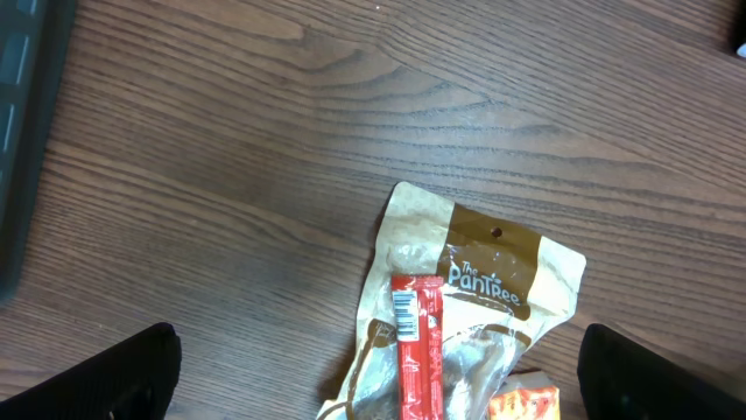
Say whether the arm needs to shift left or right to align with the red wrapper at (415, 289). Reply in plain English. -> To grasp the red wrapper at (415, 289), the jaws have to slide right.
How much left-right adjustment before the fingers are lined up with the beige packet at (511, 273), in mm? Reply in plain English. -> Compared with the fingertips, the beige packet at (511, 273) sits off to the side by 94 mm right.
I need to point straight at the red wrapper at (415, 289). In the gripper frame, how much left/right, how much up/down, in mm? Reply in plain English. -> The in-plane displacement from the gripper axis to the red wrapper at (415, 289) amounts to 27 mm right and 81 mm down.
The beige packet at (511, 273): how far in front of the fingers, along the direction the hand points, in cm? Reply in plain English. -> The gripper's remaining advance to be level with the beige packet at (511, 273) is 14.2 cm.
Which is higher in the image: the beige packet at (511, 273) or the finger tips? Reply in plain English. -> In the image, the beige packet at (511, 273) appears higher than the finger tips.
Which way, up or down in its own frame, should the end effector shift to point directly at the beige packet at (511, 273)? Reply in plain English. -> To aim directly at the beige packet at (511, 273), the end effector must shift, in its own frame, down.
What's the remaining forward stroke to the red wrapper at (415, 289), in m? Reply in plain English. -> The gripper's remaining advance to be level with the red wrapper at (415, 289) is 0.126 m.
